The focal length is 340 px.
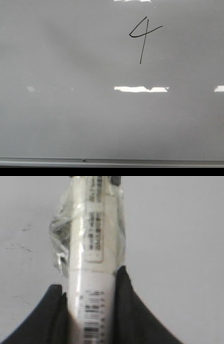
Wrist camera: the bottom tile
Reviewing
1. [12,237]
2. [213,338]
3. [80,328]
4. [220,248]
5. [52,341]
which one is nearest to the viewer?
[52,341]

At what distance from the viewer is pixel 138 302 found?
0.107m

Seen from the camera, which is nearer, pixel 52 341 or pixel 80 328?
pixel 52 341

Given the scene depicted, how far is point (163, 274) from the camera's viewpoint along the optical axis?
24.4 cm

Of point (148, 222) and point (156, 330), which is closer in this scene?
point (156, 330)

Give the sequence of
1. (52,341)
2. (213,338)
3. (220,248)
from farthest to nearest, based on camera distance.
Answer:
(213,338), (220,248), (52,341)

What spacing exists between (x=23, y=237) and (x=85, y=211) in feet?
0.410

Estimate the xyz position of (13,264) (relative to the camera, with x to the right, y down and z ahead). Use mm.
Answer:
(-66, 3, 228)

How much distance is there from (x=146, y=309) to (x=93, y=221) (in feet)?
0.102

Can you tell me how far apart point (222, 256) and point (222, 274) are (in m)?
0.013

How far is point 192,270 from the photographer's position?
0.806ft

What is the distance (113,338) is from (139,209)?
0.444ft

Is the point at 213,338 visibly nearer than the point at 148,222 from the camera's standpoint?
No

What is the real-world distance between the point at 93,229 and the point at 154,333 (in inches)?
1.45

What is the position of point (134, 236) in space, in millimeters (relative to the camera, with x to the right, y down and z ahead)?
(15, -16, 233)

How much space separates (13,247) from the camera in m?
0.224

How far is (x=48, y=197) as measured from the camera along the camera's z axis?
217mm

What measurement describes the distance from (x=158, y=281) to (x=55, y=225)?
0.140 m

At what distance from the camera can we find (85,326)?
0.338ft

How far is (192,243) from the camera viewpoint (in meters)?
0.239

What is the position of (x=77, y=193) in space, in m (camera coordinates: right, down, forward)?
(-0.011, -0.022, 0.111)

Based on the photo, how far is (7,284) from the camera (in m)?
0.232

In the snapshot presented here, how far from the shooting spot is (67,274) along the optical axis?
4.59 inches
